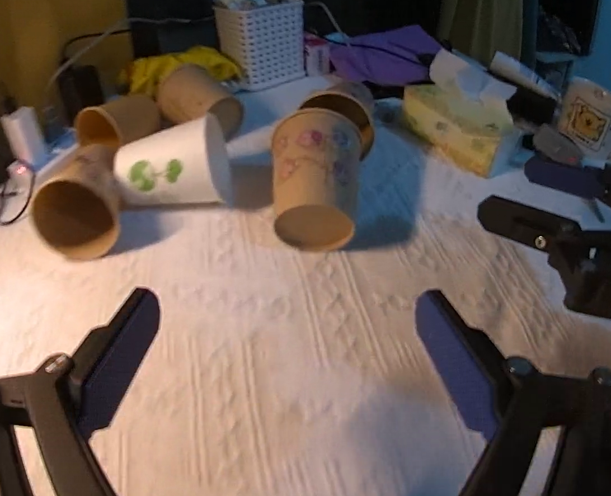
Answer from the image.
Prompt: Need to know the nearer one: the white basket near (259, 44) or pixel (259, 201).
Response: pixel (259, 201)

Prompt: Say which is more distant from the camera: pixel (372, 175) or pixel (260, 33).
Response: pixel (260, 33)

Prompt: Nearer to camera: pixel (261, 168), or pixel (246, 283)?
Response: pixel (246, 283)

